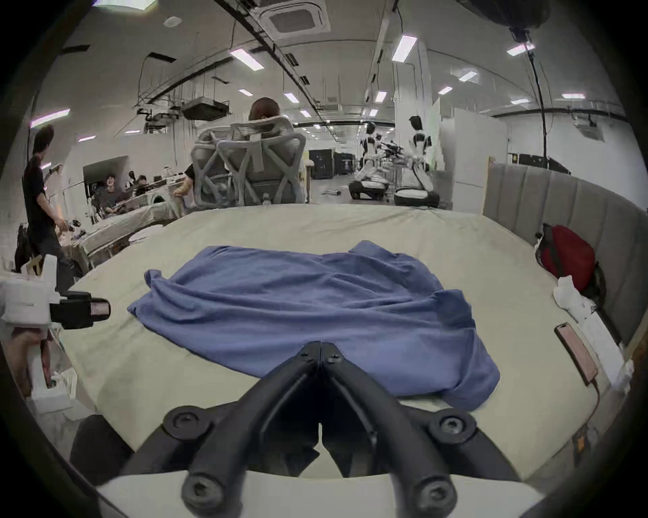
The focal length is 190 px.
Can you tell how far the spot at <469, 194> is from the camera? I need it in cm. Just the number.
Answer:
236
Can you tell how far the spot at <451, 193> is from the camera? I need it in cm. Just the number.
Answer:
252
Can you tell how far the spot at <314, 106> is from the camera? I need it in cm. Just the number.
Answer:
633
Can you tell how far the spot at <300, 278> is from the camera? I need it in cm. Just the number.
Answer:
37
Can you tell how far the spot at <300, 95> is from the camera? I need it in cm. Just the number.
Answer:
579
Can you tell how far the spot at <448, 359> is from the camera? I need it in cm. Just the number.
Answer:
19
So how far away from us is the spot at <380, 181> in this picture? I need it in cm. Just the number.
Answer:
365
